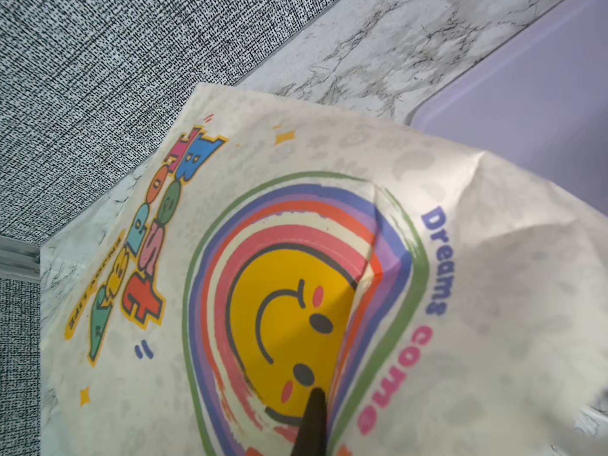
**Question:** Estimate the distance between the camera and point (124, 76). In m, please. Leave out the unit.
**Answer:** 0.375

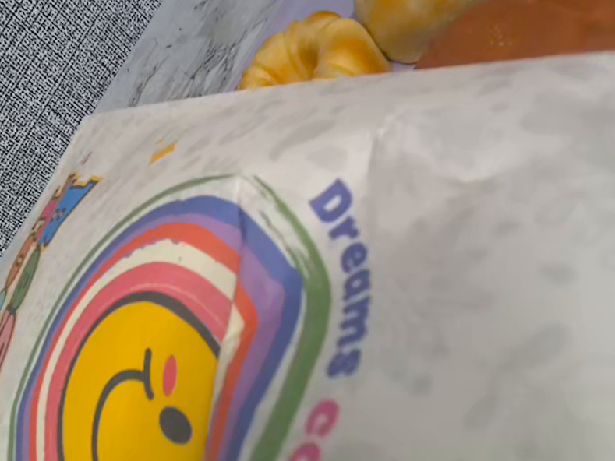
**Question:** Estimate the distance between the camera and point (68, 51). In m, please. Leave out the unit.
**Answer:** 0.526

